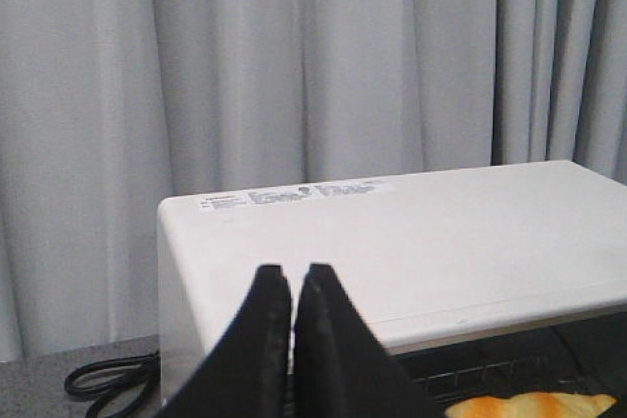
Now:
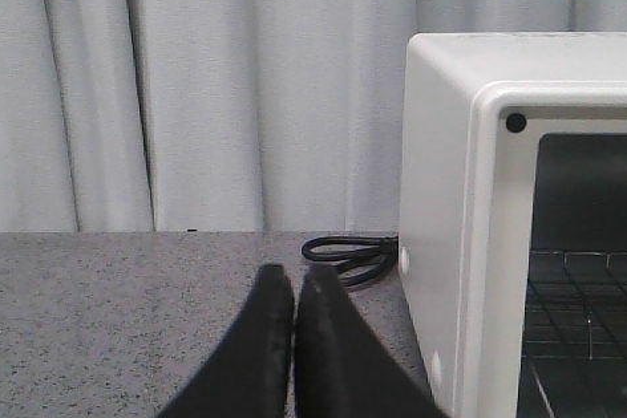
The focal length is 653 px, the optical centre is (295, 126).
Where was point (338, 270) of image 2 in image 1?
[103, 402]
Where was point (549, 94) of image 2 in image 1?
hidden
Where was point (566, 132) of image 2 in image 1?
hidden
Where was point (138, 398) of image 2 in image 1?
out of view
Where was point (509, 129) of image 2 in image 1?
hidden
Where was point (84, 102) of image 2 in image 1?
out of view
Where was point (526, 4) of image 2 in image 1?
[265, 114]
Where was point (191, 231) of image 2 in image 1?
out of view
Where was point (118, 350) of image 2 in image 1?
out of view
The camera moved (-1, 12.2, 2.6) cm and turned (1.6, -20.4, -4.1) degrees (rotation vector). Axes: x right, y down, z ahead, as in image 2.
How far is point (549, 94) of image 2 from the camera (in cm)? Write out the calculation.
In image 1: hidden, so can't triangulate
Depth ≈ 24.4 cm
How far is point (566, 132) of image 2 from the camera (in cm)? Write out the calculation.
In image 1: hidden, so can't triangulate
Depth ≈ 25.0 cm
